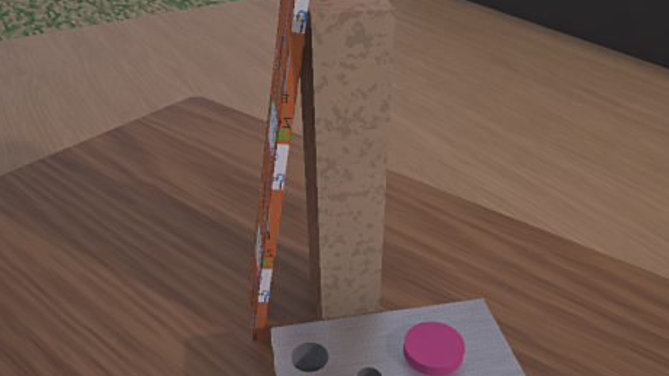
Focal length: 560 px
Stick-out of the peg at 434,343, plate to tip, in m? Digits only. 0.006
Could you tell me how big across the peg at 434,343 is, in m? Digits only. 0.029
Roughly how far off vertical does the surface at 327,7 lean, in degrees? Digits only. 88
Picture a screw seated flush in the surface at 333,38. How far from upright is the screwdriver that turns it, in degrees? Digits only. 90
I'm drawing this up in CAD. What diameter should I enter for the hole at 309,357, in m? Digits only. 0.018
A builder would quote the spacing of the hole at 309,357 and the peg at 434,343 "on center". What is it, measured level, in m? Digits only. 0.060
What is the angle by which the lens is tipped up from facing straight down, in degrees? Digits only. 57
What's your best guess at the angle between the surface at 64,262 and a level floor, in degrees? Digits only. 0
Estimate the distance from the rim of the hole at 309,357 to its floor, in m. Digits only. 0.019
